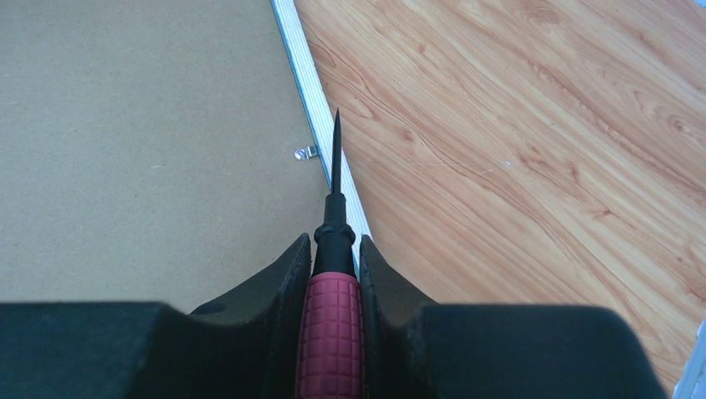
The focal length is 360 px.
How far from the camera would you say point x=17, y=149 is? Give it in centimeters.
22.2 centimeters.
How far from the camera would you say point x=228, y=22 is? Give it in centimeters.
27.2 centimeters.
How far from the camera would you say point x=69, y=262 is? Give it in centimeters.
20.8 centimeters.
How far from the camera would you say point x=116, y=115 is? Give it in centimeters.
23.7 centimeters.
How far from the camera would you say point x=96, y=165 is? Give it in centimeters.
22.6 centimeters.
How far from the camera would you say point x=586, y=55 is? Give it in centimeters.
32.5 centimeters.
